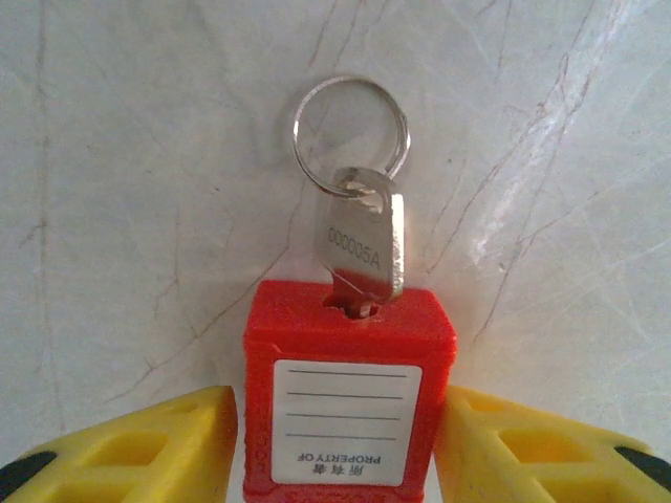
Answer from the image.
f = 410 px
Estimate how far from the lens the spot at (236, 403) is. -> Approximately 10 cm.
What's the distance to the key at (362, 246) from the camera position? -> Depth: 7 cm.
What is the depth value of the red padlock at (346, 352)? -> Its depth is about 7 cm.
distance camera the table at (127, 157) -> Depth: 8 cm.
Range to the spot at (156, 175)? -> I'd say 8 cm.
What's the z-distance of the spot at (402, 105) from the camera? -> It's about 8 cm away.
how far between the spot at (631, 189) and the red padlock at (346, 352) -> Roughly 7 cm.
How far into the scene is the spot at (564, 452), counting from the camera? -> Estimated at 7 cm.
